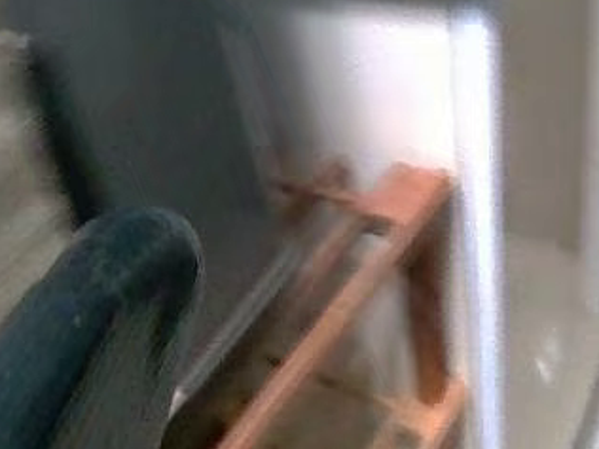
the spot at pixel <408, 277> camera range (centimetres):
48.7
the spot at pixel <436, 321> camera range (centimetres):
51.0
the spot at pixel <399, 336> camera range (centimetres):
53.9
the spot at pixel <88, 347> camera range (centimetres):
7.1
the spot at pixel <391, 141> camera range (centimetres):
45.2
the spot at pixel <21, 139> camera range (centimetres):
22.2
